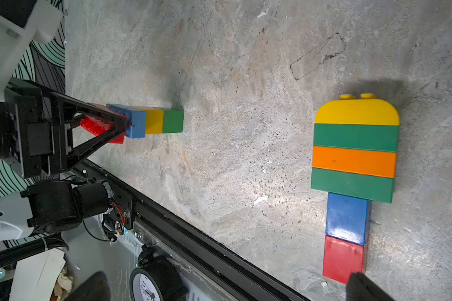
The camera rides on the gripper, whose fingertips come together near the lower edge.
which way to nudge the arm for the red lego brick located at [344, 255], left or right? right
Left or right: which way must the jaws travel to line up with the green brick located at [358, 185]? right
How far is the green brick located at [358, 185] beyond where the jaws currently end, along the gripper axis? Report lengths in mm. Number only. 107
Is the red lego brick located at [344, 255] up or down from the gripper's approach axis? down
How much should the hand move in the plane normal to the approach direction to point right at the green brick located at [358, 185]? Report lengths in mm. right by 111 and down by 26
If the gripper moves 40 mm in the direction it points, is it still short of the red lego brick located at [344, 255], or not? yep
